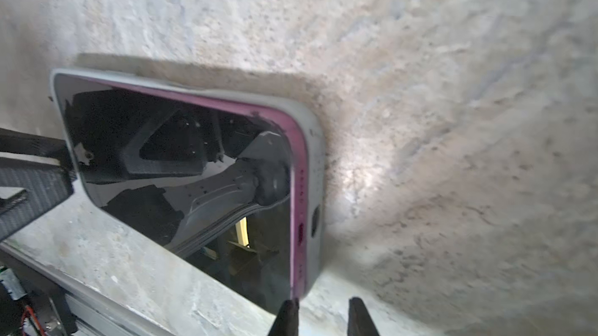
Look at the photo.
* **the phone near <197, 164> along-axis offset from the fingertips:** 3 cm
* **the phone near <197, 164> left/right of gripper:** left
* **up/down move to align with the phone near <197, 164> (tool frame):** up 4 cm
